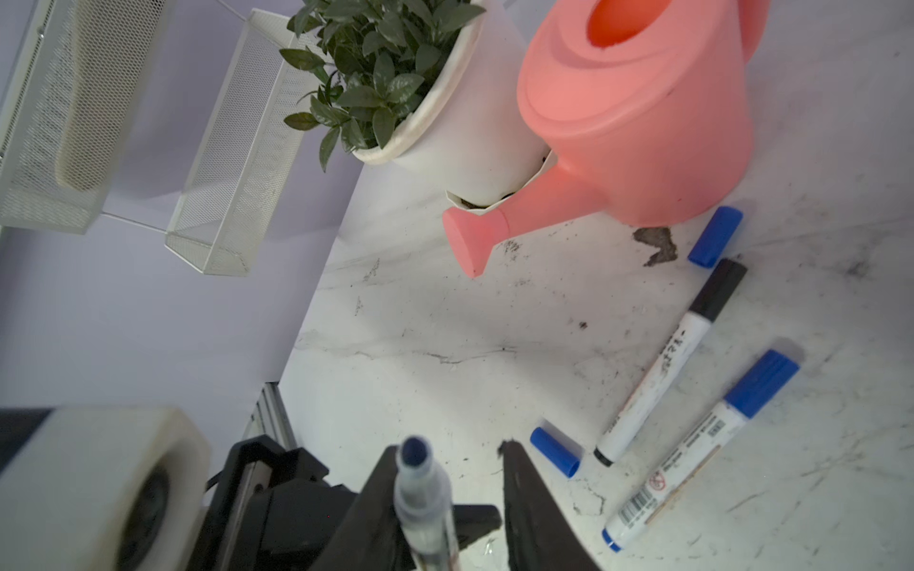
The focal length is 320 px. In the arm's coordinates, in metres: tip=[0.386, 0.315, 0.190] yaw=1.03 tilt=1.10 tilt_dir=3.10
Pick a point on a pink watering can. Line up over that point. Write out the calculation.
Pink watering can: pixel (633, 82)
Where the gripper would land: (621, 445)
Error right in the picture: about 0.069 m
Error up in the picture: about 0.131 m
Picture right, in the arm's axes = (cos(yaw), sin(yaw)) = (cos(1.03), sin(1.03)) = (0.515, 0.857)
Picture up, in the arm's axes = (-sin(yaw), cos(yaw)) = (-0.857, 0.515)
Move = error right * picture right + error up * picture up = 0.069 * (0.515, 0.857) + 0.131 * (-0.857, 0.515) = (-0.077, 0.127) m
New position = tip + move = (0.386, 0.315) + (-0.077, 0.127) = (0.309, 0.442) m
Length of the move = sqrt((-0.077)^2 + 0.127^2) = 0.149 m
Lined up already (within 0.02 m)? 0.149 >= 0.02, so no
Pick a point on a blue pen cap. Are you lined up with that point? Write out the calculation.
Blue pen cap: pixel (772, 369)
Where the gripper would land: (621, 445)
Error right in the picture: about 0.080 m
Error up in the picture: about 0.032 m
Picture right, in the arm's axes = (cos(yaw), sin(yaw)) = (cos(1.03), sin(1.03)) = (0.515, 0.857)
Picture up, in the arm's axes = (-sin(yaw), cos(yaw)) = (-0.857, 0.515)
Move = error right * picture right + error up * picture up = 0.080 * (0.515, 0.857) + 0.032 * (-0.857, 0.515) = (0.014, 0.085) m
New position = tip + move = (0.386, 0.315) + (0.014, 0.085) = (0.400, 0.400) m
Length of the move = sqrt(0.014^2 + 0.085^2) = 0.086 m
Lined up (within 0.02 m)? 0.086 >= 0.02, so no
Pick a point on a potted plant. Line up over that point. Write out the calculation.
Potted plant: pixel (417, 66)
Where the gripper would land: (621, 445)
Error right in the picture: about -0.024 m
Error up in the picture: about 0.193 m
Picture right, in the arm's axes = (cos(yaw), sin(yaw)) = (cos(1.03), sin(1.03)) = (0.515, 0.857)
Picture up, in the arm's axes = (-sin(yaw), cos(yaw)) = (-0.857, 0.515)
Move = error right * picture right + error up * picture up = -0.024 * (0.515, 0.857) + 0.193 * (-0.857, 0.515) = (-0.178, 0.079) m
New position = tip + move = (0.386, 0.315) + (-0.178, 0.079) = (0.208, 0.394) m
Length of the move = sqrt((-0.178)^2 + 0.079^2) = 0.195 m
Lined up already (within 0.02 m)? 0.195 >= 0.02, so no
